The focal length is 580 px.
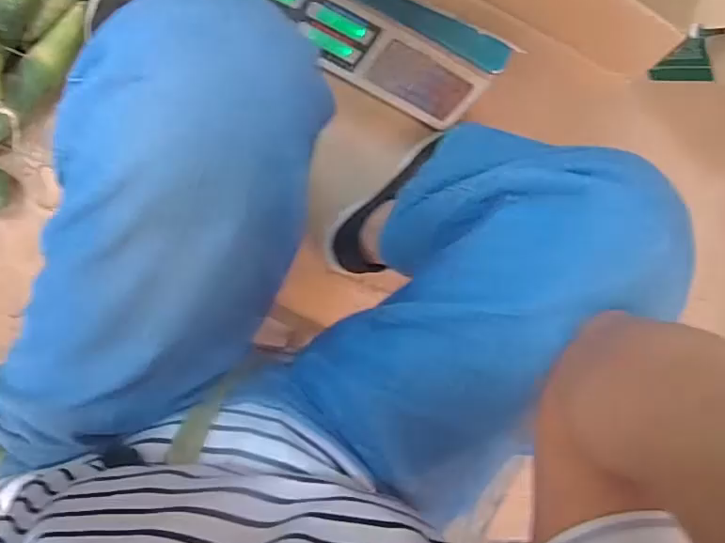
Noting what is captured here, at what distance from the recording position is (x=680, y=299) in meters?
0.30

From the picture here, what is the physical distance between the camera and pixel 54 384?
30.2cm

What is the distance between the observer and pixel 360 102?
0.69 metres

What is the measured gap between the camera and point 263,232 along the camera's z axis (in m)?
0.25

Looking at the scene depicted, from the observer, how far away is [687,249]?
29.8 cm

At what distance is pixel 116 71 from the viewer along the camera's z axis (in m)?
0.20
